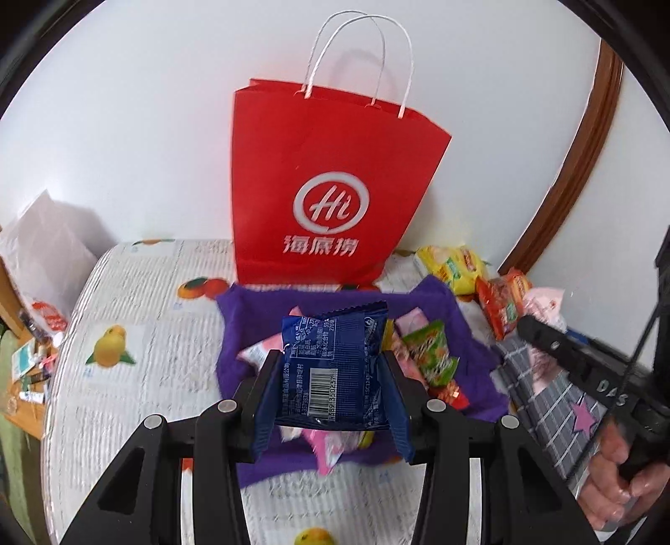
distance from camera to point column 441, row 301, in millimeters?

Approximately 387mm.

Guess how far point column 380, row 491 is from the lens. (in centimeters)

Approximately 21.1cm.

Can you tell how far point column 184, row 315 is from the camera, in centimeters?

Approximately 31.0cm.

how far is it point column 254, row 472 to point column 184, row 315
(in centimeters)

Approximately 22.4cm.

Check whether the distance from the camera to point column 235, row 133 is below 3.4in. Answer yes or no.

No.

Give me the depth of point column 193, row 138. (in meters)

Approximately 0.282m.

